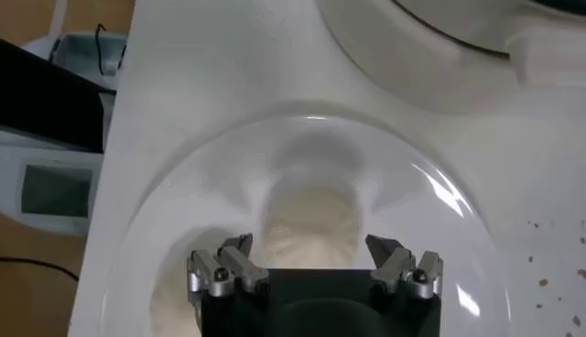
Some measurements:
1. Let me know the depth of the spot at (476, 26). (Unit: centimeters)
17.5 cm
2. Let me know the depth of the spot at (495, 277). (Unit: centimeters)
25.0 cm
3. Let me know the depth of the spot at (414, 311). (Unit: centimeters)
13.8 cm
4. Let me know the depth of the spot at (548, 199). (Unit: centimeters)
28.3 cm
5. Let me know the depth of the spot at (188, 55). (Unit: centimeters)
29.3 cm
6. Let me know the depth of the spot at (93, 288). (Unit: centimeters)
25.0 cm
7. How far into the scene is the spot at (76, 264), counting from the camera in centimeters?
93.5 cm
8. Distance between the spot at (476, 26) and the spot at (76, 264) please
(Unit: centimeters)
116.6 cm
